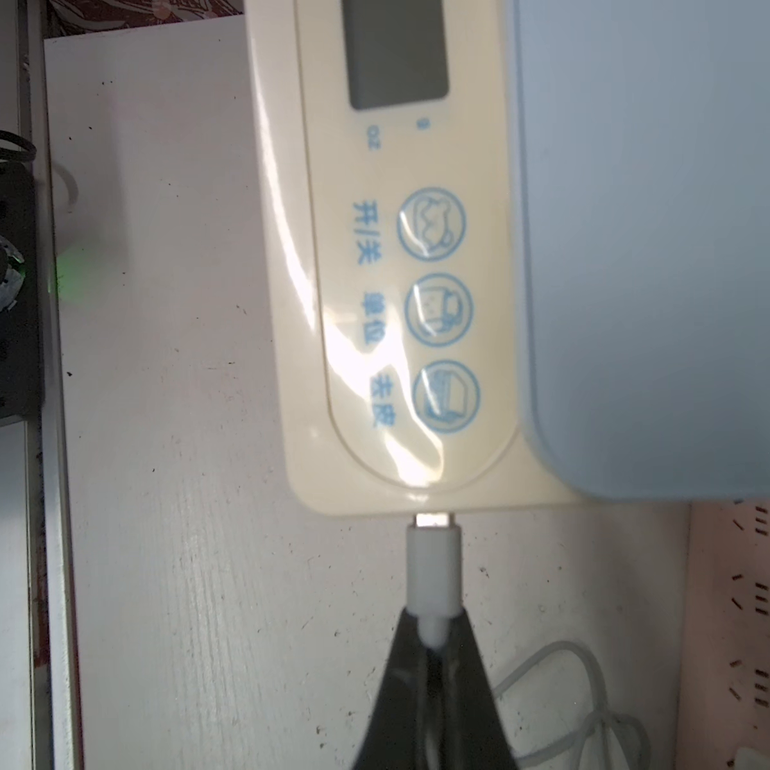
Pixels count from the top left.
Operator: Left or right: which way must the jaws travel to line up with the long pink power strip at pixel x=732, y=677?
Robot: Right
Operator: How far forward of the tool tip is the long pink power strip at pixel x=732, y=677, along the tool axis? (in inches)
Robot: About 3.1in
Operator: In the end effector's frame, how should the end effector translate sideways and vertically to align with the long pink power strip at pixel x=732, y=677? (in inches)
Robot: Right by 6.4in, down by 5.8in
